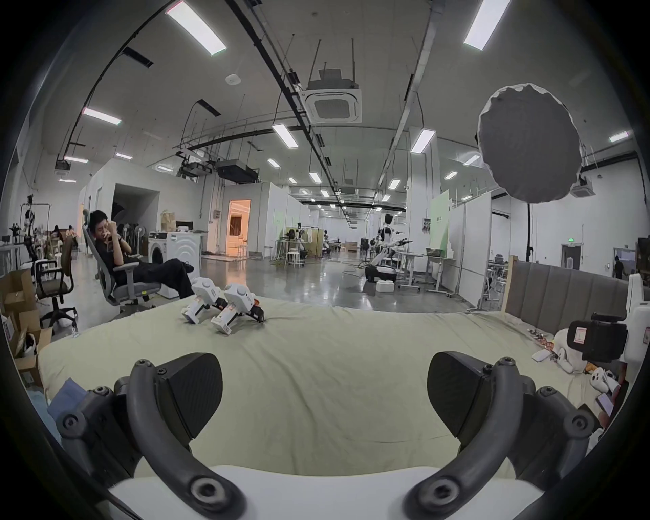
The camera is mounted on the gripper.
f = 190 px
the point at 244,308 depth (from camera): 28 inches
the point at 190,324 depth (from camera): 24 inches
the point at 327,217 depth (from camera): 299 inches
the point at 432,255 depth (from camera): 137 inches
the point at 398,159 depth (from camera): 241 inches
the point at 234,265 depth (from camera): 204 inches
